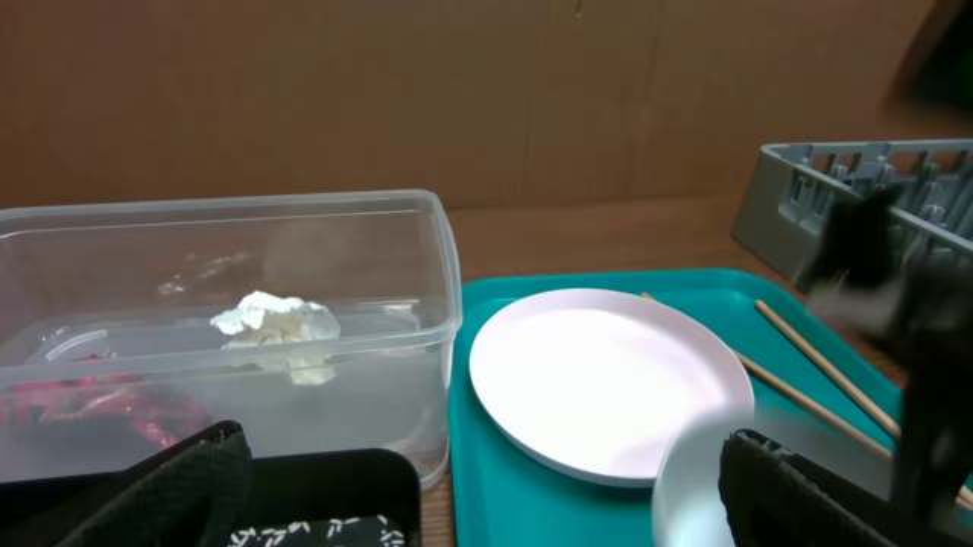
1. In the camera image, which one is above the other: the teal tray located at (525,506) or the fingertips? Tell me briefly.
In the camera image, the fingertips are above the teal tray located at (525,506).
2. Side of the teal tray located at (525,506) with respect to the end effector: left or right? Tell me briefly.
Right, as far as I can tell.
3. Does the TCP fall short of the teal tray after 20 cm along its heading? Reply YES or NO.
NO
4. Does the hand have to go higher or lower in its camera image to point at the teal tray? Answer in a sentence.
Move the hand down.
